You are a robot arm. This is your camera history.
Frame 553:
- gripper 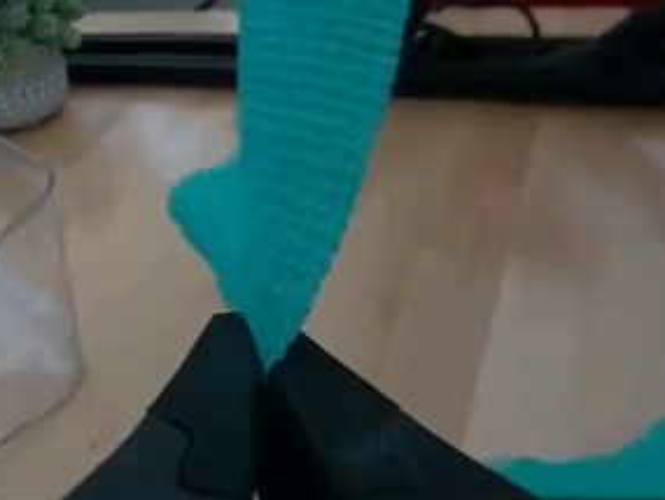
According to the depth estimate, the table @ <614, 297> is 0.39 m from the camera.
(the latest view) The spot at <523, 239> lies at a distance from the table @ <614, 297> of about 0.06 m.
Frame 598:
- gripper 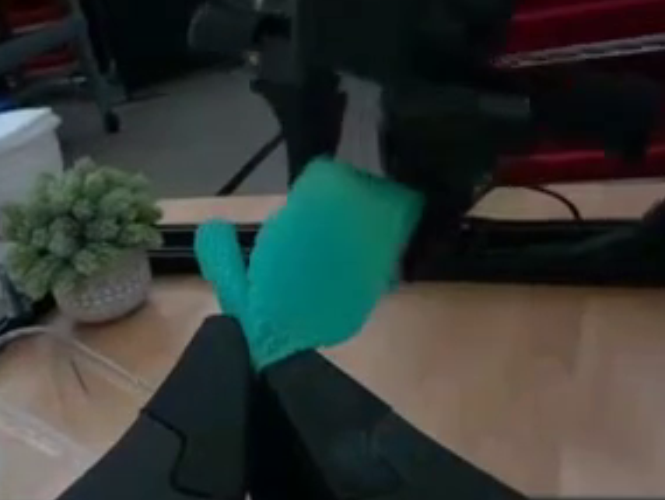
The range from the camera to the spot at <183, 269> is 0.75 m.
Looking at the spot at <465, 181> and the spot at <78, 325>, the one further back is the spot at <78, 325>.
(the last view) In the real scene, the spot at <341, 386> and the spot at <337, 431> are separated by 0.01 m, point to point.
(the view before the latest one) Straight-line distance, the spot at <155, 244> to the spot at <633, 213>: 0.27 m.
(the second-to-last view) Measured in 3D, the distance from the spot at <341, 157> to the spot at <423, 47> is 0.51 m.
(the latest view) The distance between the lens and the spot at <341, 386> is 0.08 m.
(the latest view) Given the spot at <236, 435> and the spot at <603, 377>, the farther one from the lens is the spot at <603, 377>.
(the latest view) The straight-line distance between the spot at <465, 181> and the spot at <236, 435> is 0.26 m.
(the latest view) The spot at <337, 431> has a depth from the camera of 0.07 m.
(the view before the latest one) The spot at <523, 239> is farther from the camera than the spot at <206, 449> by 0.37 m.
